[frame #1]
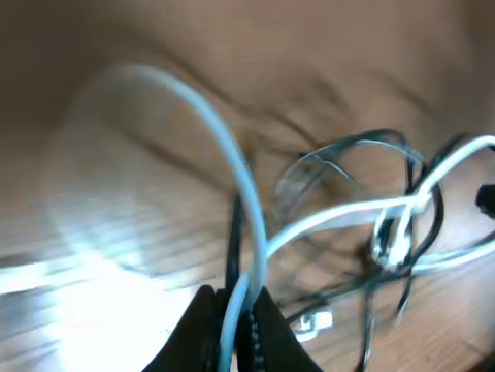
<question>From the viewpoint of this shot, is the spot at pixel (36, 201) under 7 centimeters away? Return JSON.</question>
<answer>{"result": false}</answer>
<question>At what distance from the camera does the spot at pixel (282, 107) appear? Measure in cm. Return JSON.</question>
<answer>{"result_cm": 21.0}</answer>
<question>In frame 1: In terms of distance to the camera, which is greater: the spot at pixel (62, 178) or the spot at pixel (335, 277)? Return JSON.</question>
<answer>{"result": "spot at pixel (335, 277)"}</answer>
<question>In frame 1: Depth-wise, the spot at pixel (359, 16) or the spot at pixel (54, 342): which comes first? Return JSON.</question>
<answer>{"result": "spot at pixel (54, 342)"}</answer>
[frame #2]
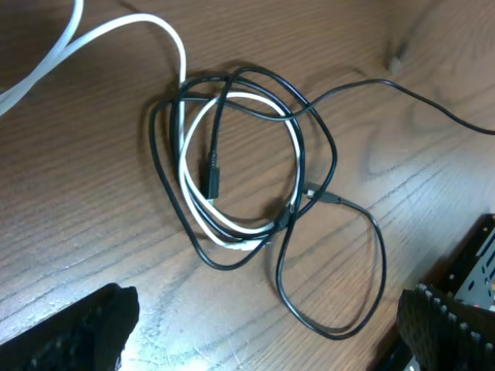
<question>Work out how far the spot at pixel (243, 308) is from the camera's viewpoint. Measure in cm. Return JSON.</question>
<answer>{"result_cm": 24.6}</answer>
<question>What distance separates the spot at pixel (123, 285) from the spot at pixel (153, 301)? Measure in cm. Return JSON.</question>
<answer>{"result_cm": 2.1}</answer>
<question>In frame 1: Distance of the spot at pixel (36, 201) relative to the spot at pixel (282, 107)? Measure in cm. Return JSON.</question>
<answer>{"result_cm": 14.5}</answer>
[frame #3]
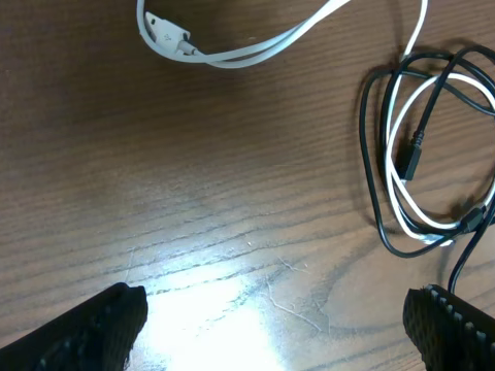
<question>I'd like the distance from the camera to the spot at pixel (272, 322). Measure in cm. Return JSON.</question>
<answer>{"result_cm": 20.0}</answer>
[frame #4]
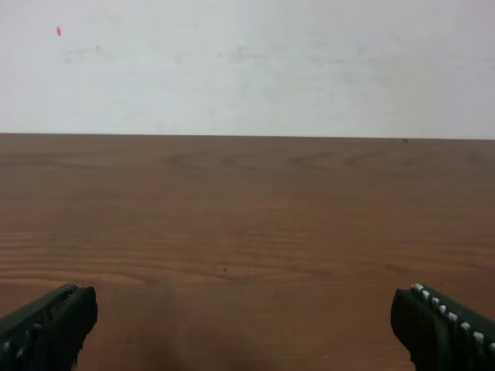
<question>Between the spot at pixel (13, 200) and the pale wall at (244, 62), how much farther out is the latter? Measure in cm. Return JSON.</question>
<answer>{"result_cm": 14.4}</answer>
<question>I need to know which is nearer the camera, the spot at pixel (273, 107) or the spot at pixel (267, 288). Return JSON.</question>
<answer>{"result": "spot at pixel (267, 288)"}</answer>
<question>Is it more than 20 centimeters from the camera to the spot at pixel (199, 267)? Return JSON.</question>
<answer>{"result": true}</answer>
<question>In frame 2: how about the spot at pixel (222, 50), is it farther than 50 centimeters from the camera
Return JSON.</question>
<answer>{"result": false}</answer>
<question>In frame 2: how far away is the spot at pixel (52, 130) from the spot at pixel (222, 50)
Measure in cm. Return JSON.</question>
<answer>{"result_cm": 12.3}</answer>
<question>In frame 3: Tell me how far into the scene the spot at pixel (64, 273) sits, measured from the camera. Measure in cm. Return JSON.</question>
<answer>{"result_cm": 17.4}</answer>
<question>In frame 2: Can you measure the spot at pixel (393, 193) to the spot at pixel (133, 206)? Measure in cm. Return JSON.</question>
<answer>{"result_cm": 26.3}</answer>
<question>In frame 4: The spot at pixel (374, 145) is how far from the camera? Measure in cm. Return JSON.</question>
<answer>{"result_cm": 61.4}</answer>
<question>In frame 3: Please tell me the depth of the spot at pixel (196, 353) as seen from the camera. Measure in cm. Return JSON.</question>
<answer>{"result_cm": 19.2}</answer>
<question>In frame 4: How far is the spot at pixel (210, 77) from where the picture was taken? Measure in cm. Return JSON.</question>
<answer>{"result_cm": 54.7}</answer>
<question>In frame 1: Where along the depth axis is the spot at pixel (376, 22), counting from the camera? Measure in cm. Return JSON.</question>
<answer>{"result_cm": 23.9}</answer>
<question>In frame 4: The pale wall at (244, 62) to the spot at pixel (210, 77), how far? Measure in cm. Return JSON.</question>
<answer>{"result_cm": 6.2}</answer>
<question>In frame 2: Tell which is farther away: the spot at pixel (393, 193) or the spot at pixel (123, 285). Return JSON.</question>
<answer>{"result": "spot at pixel (393, 193)"}</answer>
